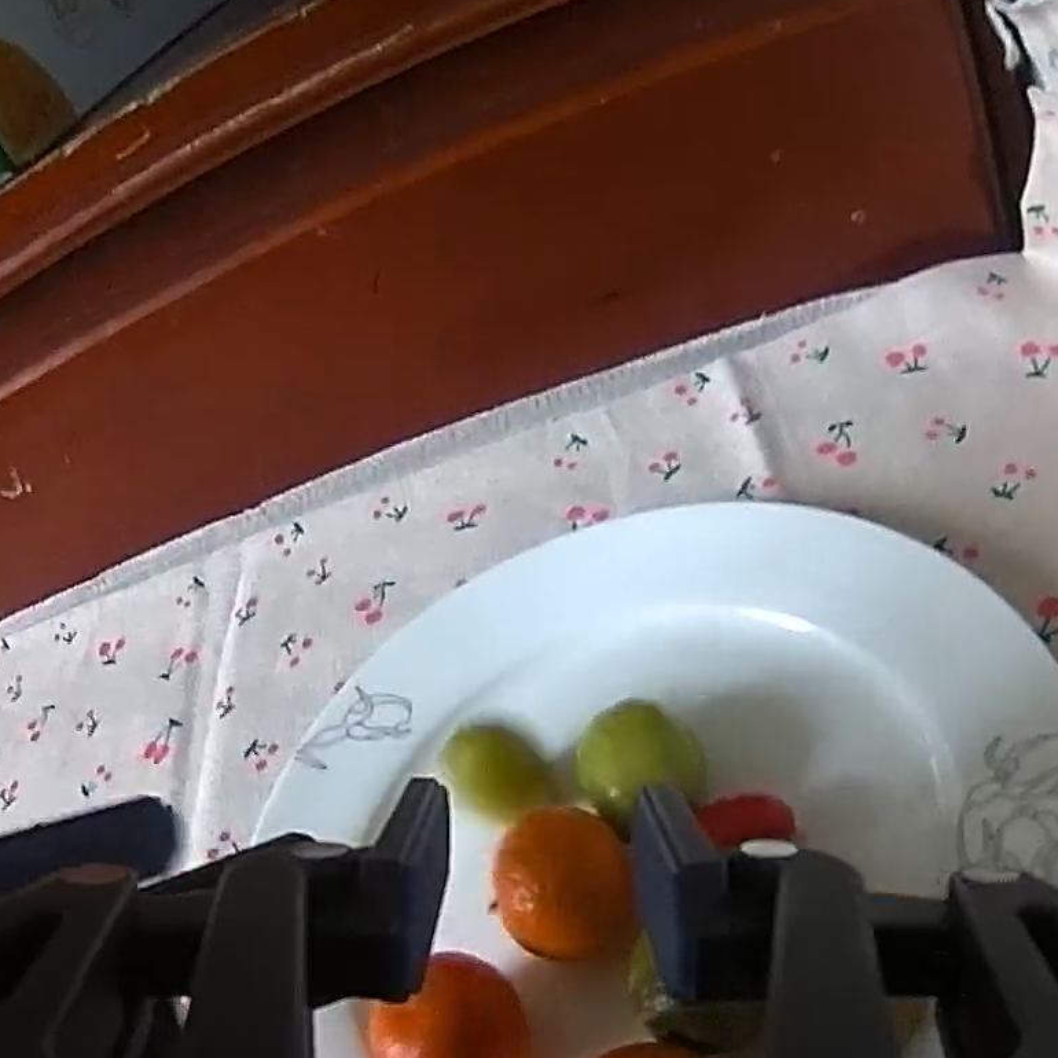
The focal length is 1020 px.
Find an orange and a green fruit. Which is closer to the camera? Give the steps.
Orange: pixel (463, 1032), depth ≈ 18.6 cm
Green fruit: pixel (631, 746), depth ≈ 21.9 cm
Depths: 18.6 < 21.9
Closer: orange
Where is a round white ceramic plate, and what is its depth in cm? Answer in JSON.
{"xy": [845, 672], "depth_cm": 23.5}
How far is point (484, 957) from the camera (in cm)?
22.2
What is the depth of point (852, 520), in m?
0.252
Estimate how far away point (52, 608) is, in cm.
40.1
